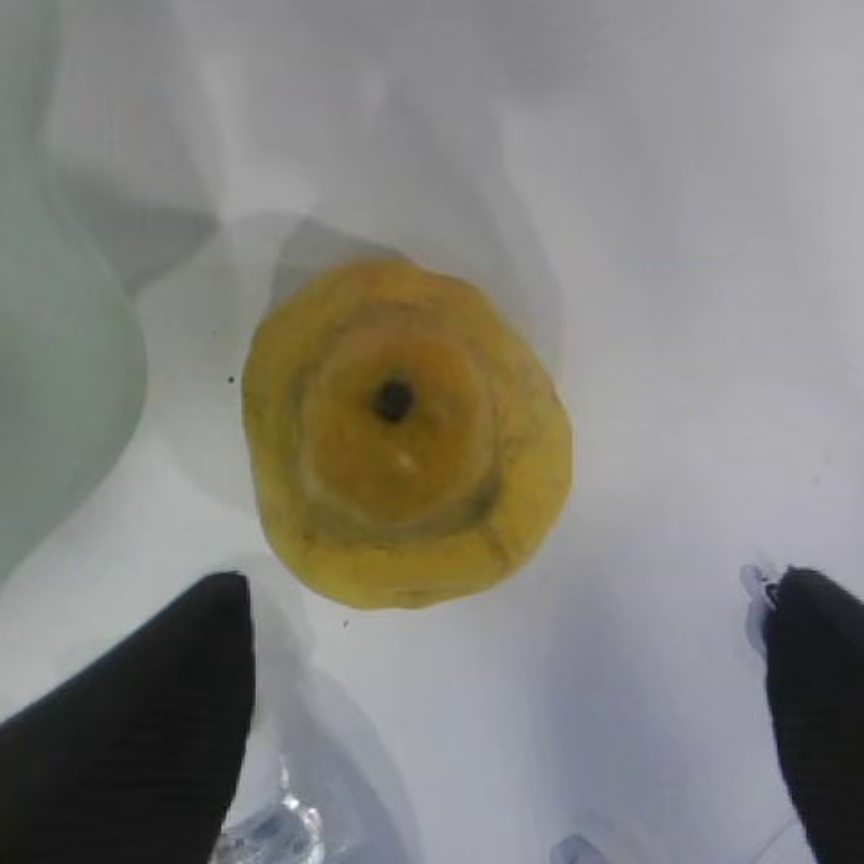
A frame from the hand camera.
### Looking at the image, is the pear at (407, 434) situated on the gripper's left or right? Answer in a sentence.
With the gripper as reference, the pear at (407, 434) sits to the left.

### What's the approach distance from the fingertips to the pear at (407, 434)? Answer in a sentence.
Depth-wise, along the approach, the pear at (407, 434) lies in front of the fingers by 0.024 m.

